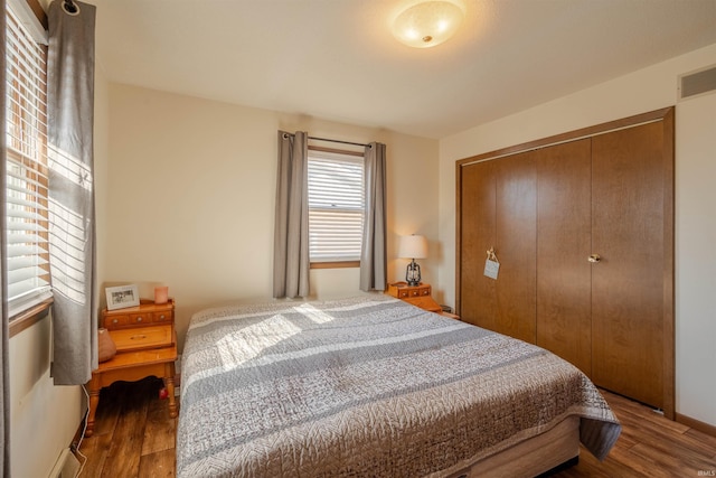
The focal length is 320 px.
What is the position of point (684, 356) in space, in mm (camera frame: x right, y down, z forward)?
(2177, 784, 2150)

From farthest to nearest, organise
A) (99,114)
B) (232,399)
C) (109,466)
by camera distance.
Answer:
1. (99,114)
2. (109,466)
3. (232,399)

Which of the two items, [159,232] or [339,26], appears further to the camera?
[159,232]

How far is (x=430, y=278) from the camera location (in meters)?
4.02

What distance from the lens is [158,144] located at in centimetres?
272

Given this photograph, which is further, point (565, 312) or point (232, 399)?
point (565, 312)

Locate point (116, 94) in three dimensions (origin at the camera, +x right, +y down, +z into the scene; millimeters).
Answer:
(-1935, -1159, 2586)

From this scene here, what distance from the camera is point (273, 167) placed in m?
3.13

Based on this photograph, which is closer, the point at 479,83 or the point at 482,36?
the point at 482,36

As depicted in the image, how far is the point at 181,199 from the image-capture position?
2.80m

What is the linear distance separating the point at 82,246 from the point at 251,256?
61.8 inches

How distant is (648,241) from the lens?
2318 millimetres

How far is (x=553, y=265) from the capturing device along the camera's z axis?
2895 mm

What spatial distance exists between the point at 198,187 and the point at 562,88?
10.5ft

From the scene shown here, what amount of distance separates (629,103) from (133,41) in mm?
3483

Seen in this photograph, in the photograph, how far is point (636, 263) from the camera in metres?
2.38

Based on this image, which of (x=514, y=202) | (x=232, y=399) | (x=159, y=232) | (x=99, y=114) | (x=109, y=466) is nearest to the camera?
(x=232, y=399)

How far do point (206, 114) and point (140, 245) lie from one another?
127cm

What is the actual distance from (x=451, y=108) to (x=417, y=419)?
275 centimetres

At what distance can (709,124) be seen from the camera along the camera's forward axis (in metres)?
2.04

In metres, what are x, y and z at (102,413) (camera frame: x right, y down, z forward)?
(-1.73, 1.18, 2.18)

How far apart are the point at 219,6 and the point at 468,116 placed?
2442 millimetres

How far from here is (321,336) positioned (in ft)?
6.59
